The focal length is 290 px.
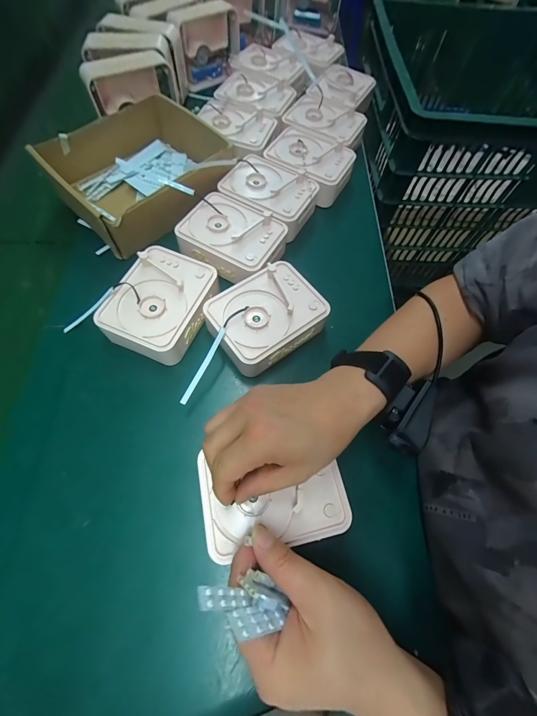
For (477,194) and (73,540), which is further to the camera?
(477,194)

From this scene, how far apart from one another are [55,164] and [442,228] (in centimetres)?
73.1

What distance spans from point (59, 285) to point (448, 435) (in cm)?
50.6

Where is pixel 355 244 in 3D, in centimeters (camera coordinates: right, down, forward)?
(13.5, -17.7, 45.7)

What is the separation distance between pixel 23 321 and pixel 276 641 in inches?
16.91

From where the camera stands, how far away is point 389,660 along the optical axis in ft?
0.585

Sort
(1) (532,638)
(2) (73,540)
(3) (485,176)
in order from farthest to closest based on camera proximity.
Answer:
(3) (485,176), (2) (73,540), (1) (532,638)

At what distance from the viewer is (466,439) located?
0.911 ft

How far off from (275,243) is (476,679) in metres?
0.416

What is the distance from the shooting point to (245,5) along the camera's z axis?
565 mm

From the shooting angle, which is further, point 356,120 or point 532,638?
point 356,120

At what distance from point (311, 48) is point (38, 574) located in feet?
2.924

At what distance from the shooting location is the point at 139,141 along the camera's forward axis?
0.476 meters

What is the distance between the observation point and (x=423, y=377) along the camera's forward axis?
0.284 m

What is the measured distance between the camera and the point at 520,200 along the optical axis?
0.587 m

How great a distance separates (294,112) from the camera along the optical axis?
49.2 cm

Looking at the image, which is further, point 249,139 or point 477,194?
point 477,194

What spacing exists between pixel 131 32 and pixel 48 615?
2.501ft

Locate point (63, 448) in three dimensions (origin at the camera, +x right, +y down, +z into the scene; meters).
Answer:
(-0.209, 0.093, 0.299)

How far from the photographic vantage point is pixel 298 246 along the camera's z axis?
43.5cm

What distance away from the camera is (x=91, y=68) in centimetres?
41.4

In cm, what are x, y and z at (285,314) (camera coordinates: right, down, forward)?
(1.9, -5.0, 33.6)

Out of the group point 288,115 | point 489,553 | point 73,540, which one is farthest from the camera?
point 288,115
